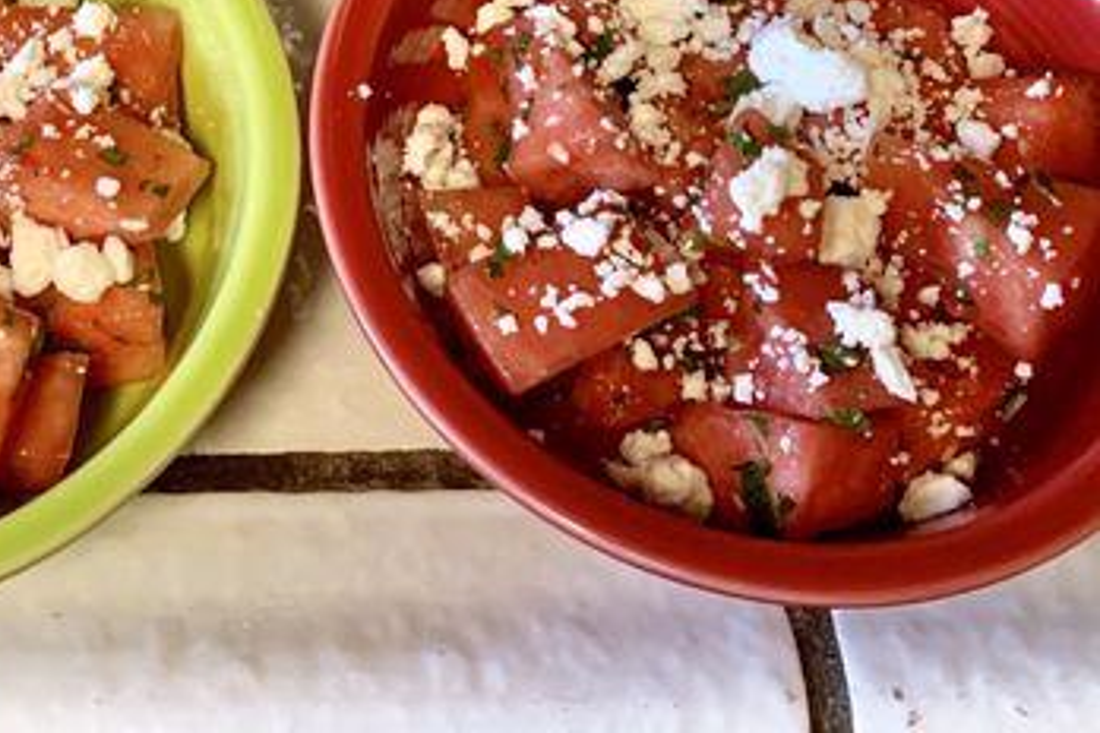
From the viewpoint of this photo, the feta cheese crumble at (804, 71) is 587 mm away.
The camera's distance to the red bowl rim at (482, 421) comes out to 535 mm.
From the viewpoint of this photo, the surface at (975, 55) is 607 mm away.
